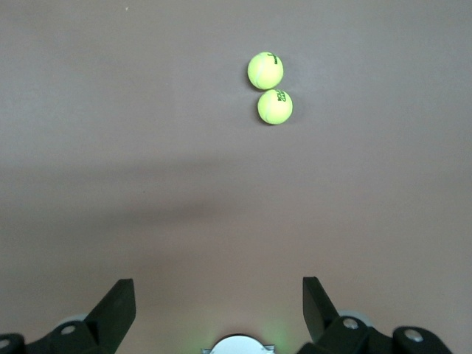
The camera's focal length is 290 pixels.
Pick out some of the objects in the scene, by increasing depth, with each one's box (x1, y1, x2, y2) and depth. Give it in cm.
yellow tennis ball: [248, 52, 283, 90]; 52.0 cm
yellow tennis ball: [257, 89, 293, 125]; 53.5 cm

